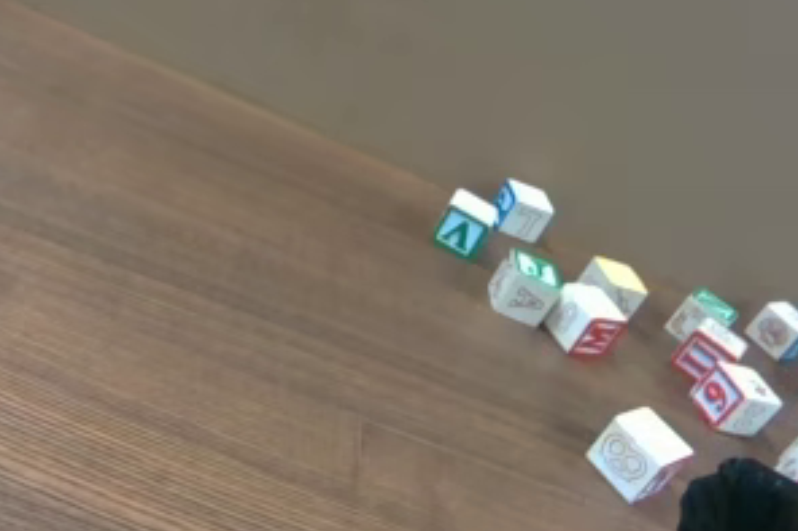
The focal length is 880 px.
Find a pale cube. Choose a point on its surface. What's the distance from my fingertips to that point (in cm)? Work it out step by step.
Where the fingertips would meet: at (276, 505), depth: about 9.5 cm
Pale cube: at (640, 451), depth: about 42.1 cm
Forward = object depth - fingertip depth = 42.1 - 9.5 = 32.6 cm
Right of the fingertips: about 17.3 cm
Down from the fingertips: about 9.0 cm
Total distance = sqrt(forward^2 + right^2 + down^2) = sqrt(32.6^2 + 17.3^2 + 9.0^2) = 38.0 cm
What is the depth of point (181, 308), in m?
0.409
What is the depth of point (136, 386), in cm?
35.5
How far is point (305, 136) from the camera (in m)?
0.629
